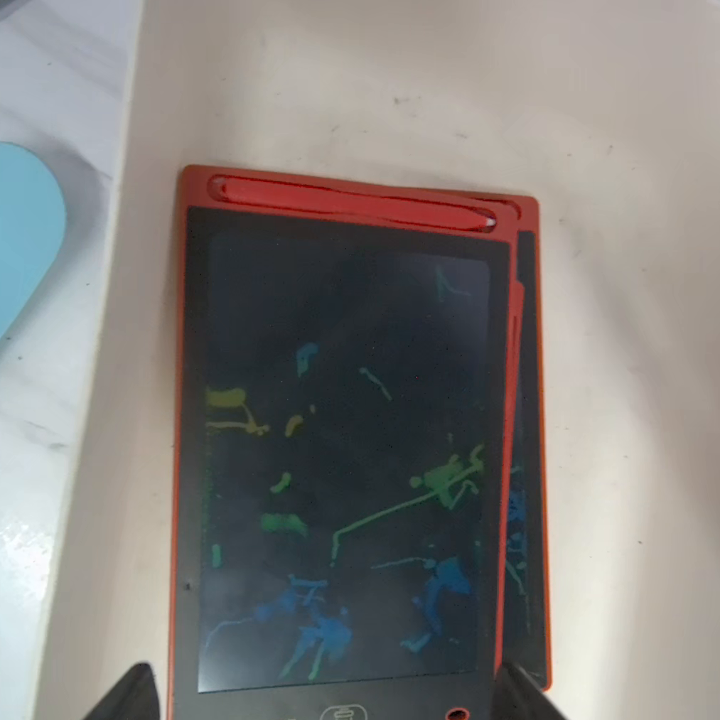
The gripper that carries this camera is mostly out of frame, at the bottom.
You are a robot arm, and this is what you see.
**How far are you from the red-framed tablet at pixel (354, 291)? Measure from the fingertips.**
Distance is 14.6 centimeters.

